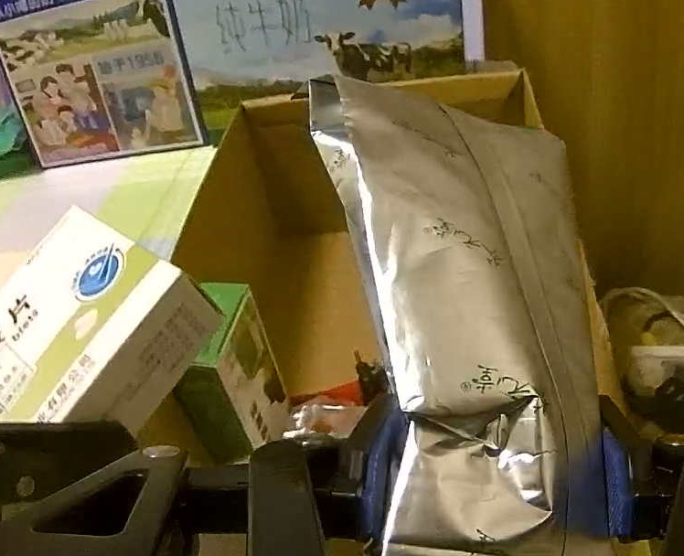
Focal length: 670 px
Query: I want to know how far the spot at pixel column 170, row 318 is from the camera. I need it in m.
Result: 0.175 meters
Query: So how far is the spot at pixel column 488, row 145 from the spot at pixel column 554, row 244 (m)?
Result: 0.026 meters
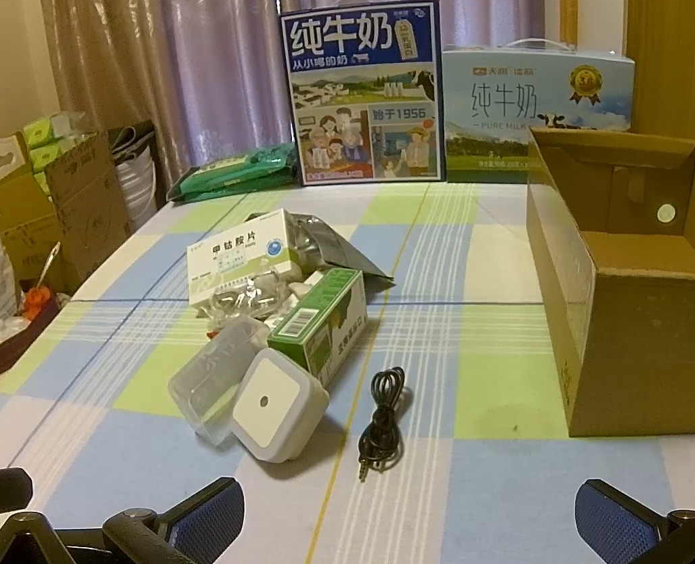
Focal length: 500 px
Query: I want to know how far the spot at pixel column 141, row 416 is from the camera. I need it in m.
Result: 0.390 meters
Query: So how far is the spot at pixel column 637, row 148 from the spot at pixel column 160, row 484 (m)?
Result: 0.575 meters
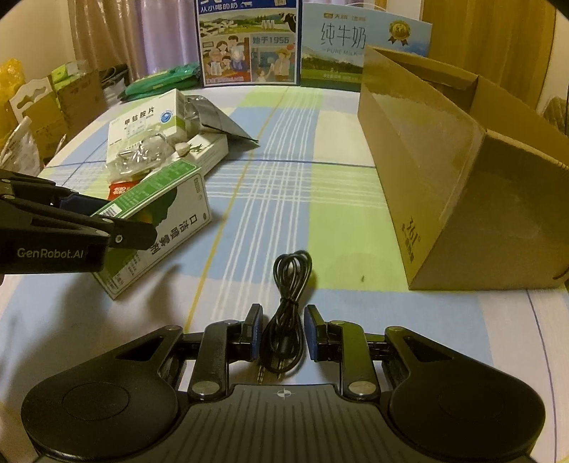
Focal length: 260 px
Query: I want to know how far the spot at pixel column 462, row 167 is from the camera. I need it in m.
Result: 0.114 meters
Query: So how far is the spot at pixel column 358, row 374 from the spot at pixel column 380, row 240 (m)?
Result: 0.175 meters
